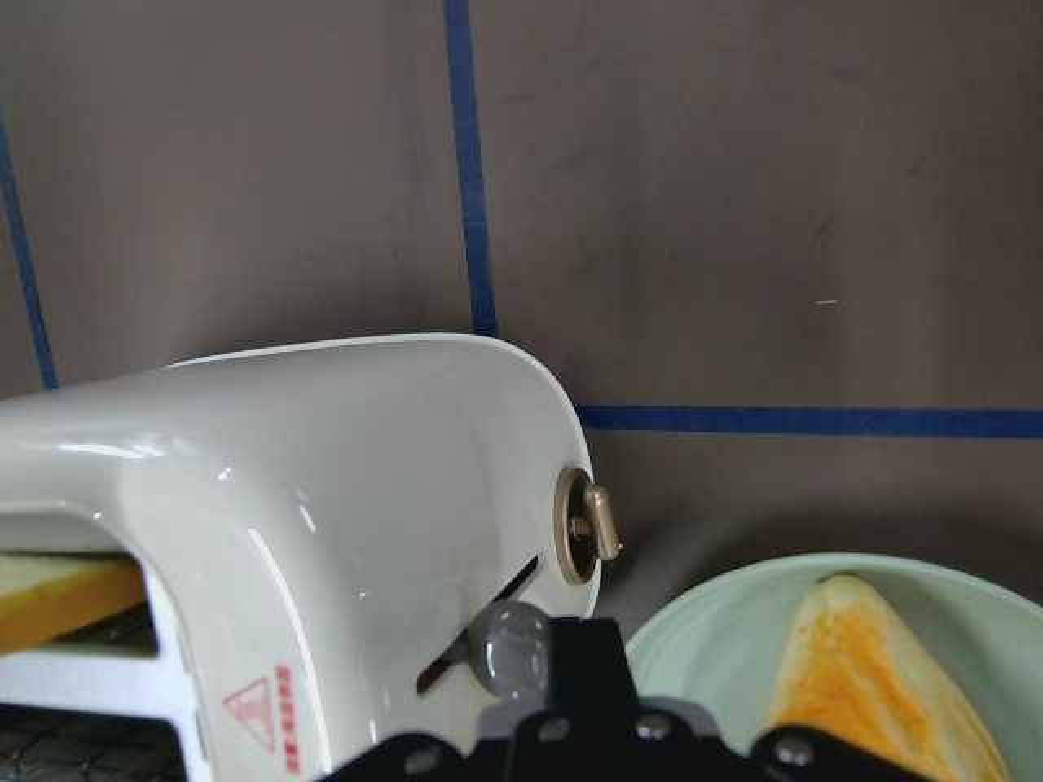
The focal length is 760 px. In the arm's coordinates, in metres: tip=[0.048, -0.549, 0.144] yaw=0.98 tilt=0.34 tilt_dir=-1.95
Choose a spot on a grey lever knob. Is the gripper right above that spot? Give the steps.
Grey lever knob: at (507, 650)
Spot straight below the gripper: (674, 479)
Gap right in the image ≈ -0.016 m
Gap up in the image ≈ 0.000 m
Image right, in the arm's axes = (cos(yaw), sin(yaw)) = (cos(0.98), sin(0.98)) = (0.557, 0.830)
Image up, in the arm's axes = (-sin(yaw), cos(yaw)) = (-0.830, 0.557)
Move = gap right × image right + gap up × image up = -0.016 × (0.557, 0.830) + 0.000 × (-0.830, 0.557) = (-0.009, -0.013) m
New position = tip + move = (0.048, -0.549) + (-0.009, -0.013) = (0.039, -0.562) m
Distance to move = √((-0.009)² + (-0.013)²) = 0.016 m
Lined up (within 0.02 m)? 0.016 < 0.02, so yes
